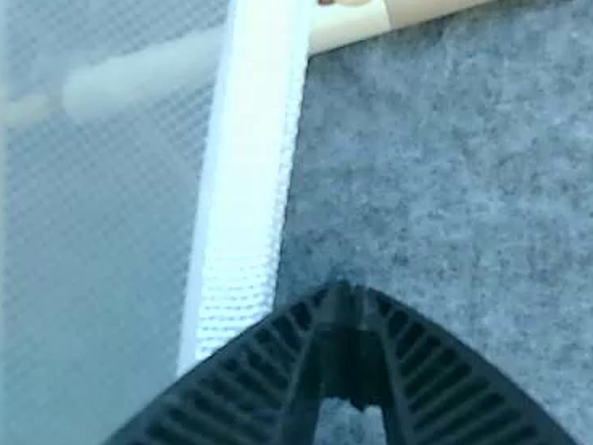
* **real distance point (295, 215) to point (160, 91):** 4 cm
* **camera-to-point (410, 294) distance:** 14 cm
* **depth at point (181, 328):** 14 cm
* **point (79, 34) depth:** 15 cm
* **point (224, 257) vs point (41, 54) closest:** point (224, 257)
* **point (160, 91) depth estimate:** 14 cm
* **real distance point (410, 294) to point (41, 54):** 9 cm
